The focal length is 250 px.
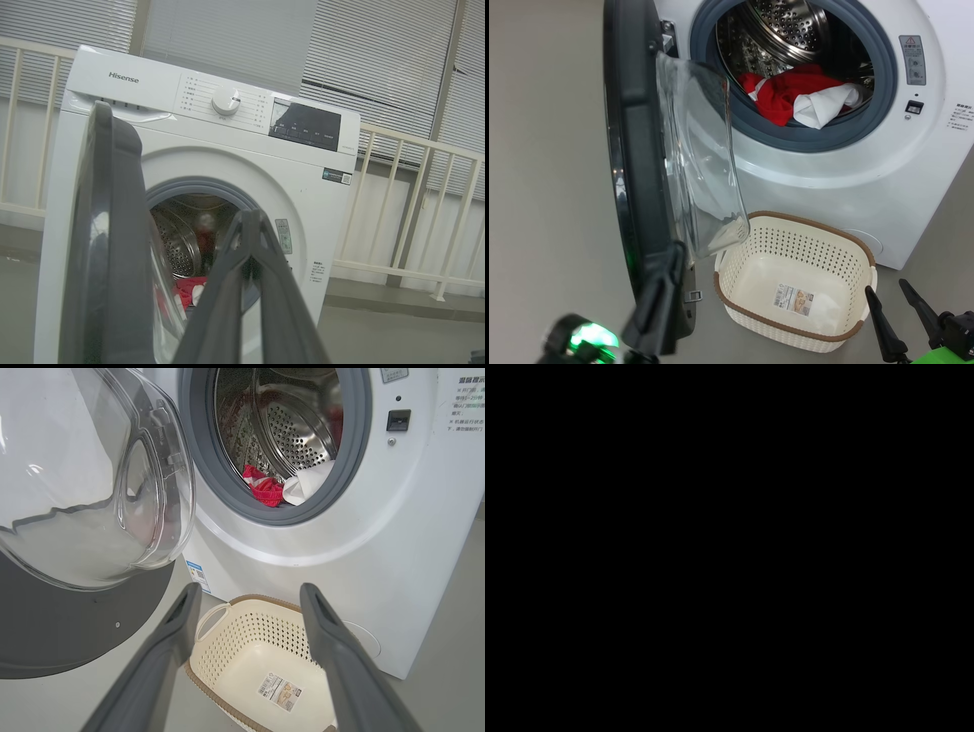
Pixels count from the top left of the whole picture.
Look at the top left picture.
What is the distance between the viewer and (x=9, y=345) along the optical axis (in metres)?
0.723

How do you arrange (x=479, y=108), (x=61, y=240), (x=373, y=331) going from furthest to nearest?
(x=479, y=108) > (x=373, y=331) > (x=61, y=240)

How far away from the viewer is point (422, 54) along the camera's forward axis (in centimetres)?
146.0

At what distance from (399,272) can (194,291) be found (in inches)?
60.28

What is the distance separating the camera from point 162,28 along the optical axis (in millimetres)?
1358

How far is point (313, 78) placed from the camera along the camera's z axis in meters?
1.434

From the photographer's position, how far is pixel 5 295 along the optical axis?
36.87 inches

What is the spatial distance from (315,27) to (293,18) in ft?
0.435

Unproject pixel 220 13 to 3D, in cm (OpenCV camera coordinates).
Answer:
(-11.7, -90.7, 136.5)

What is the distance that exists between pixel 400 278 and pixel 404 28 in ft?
5.417

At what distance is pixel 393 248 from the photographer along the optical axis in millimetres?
1649

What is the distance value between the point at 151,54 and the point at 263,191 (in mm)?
1201

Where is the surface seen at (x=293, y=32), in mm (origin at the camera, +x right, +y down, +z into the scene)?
(287, -829, 1400)

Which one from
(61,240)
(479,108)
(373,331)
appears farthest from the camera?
(479,108)

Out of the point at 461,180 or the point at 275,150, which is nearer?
the point at 275,150

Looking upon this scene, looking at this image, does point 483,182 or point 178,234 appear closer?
point 178,234

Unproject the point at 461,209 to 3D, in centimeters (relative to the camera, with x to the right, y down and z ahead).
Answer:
(141.9, 17.4, 150.8)

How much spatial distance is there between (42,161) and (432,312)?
2.416 metres

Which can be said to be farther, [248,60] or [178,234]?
[248,60]

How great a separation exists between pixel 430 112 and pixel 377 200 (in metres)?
0.632

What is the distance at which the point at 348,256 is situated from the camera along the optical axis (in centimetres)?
161.9

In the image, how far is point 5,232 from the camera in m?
1.333

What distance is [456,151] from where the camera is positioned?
4.571 ft
